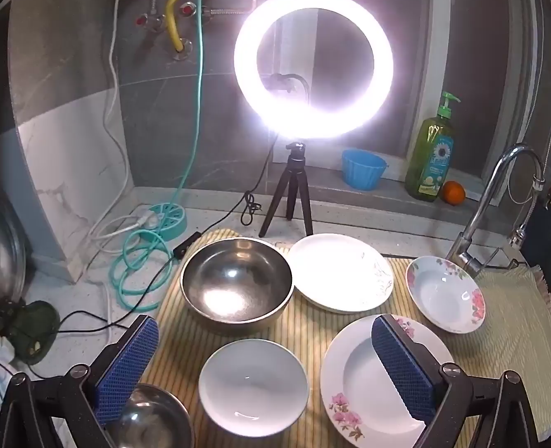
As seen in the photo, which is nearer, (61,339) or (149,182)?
(61,339)

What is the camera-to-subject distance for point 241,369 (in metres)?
0.249

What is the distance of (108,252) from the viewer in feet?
1.503

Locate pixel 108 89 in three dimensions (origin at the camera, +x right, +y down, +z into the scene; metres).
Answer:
(-0.363, -0.307, 0.414)

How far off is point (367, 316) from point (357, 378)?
0.107m

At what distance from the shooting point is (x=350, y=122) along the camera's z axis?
397mm

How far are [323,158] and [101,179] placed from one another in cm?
55.1

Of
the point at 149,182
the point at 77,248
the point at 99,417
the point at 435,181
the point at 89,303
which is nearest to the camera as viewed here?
the point at 99,417

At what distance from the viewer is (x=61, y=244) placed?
1.162 feet

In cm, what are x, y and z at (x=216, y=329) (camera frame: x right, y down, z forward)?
(-6.9, 12.2, 27.1)

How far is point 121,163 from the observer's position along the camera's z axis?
1.741 ft

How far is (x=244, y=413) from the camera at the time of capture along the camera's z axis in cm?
22.0

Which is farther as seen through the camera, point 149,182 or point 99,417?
point 149,182

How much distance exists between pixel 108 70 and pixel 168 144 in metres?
0.241

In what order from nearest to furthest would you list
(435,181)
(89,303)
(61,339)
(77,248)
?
(61,339) → (89,303) → (77,248) → (435,181)

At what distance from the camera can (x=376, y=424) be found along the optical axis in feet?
0.688

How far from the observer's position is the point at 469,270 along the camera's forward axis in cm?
41.4

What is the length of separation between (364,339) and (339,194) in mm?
357

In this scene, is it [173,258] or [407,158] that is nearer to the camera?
[173,258]

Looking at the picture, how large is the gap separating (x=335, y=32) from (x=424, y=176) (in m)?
0.403

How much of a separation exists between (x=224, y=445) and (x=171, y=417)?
0.071 metres

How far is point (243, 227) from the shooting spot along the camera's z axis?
56.7cm

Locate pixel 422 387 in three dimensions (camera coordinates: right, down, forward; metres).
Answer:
(0.048, 0.051, 0.058)
